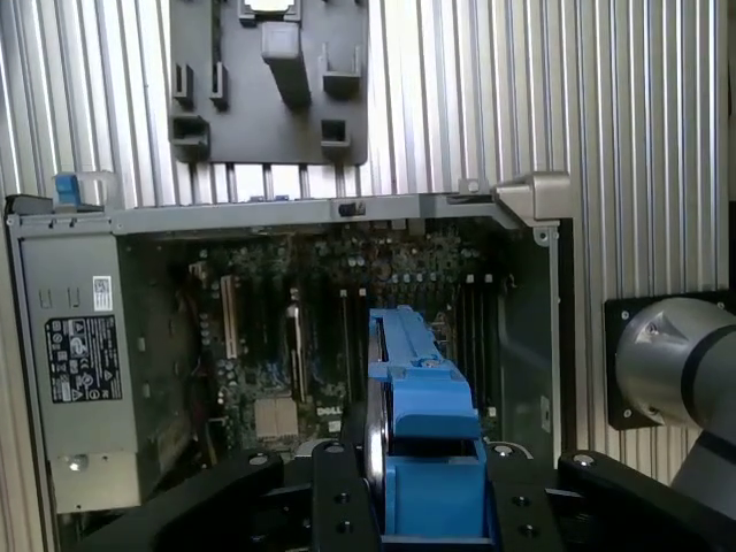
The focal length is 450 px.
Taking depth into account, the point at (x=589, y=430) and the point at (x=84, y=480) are twenty-one inches apart.
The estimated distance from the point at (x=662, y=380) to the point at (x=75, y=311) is twenty-two inches.
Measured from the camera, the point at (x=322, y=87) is nineteen inches away.
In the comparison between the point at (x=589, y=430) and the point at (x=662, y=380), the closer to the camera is the point at (x=662, y=380).
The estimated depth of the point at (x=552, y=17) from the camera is twenty inches.
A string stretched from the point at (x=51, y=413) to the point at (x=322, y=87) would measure fifteen inches.
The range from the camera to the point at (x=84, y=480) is thirteen inches.
